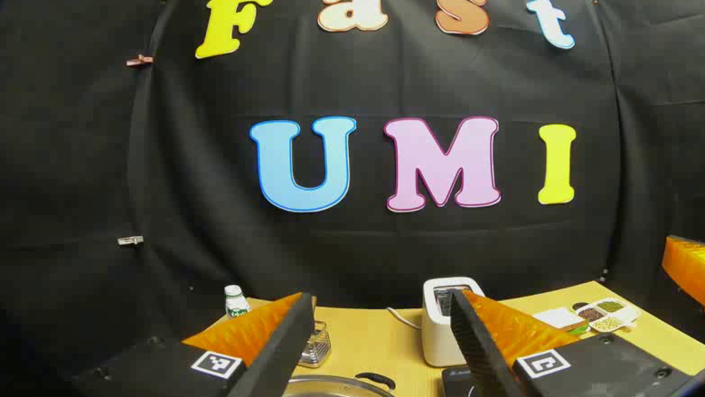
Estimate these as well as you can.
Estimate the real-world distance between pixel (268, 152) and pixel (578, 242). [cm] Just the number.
116.1

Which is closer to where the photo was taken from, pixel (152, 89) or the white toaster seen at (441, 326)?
white toaster seen at (441, 326)

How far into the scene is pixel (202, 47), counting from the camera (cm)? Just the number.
85.9

